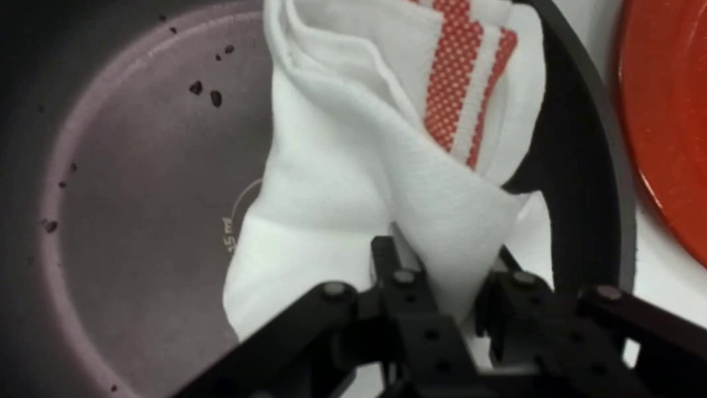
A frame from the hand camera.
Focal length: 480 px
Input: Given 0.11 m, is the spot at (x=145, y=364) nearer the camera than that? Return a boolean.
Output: false
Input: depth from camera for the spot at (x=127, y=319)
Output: 0.257 m
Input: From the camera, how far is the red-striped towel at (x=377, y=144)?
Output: 0.151 m
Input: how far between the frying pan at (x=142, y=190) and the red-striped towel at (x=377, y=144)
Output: 0.161 m
